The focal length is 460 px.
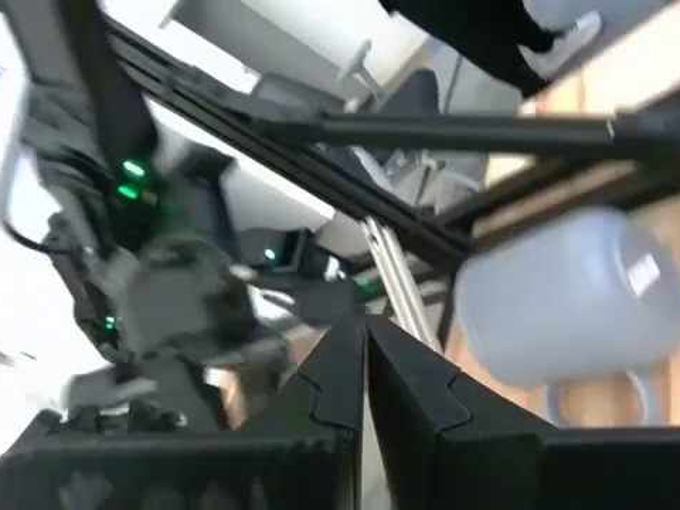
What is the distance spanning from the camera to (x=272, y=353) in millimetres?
265

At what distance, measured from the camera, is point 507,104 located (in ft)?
6.77

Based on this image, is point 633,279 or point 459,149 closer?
point 633,279

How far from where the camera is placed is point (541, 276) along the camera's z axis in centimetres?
23.4

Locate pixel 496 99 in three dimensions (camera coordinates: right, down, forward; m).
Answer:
(0.739, -0.733, 2.186)

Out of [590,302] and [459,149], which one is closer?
[590,302]

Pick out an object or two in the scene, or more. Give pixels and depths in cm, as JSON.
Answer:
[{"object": "mug", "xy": [571, 318], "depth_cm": 22.4}]

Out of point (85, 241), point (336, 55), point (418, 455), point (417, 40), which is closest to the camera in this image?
point (418, 455)

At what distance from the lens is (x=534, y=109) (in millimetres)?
465

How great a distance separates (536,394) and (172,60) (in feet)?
1.13

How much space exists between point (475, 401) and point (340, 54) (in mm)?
4195

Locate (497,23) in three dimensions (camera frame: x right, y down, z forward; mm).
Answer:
(576, -845, 1682)

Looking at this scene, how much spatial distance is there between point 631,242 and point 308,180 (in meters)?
0.24

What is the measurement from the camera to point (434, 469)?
6.4cm

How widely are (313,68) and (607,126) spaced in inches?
161.00

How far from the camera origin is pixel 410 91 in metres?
1.94

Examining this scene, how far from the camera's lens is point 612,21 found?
1.81 metres

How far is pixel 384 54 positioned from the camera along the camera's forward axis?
3753 millimetres
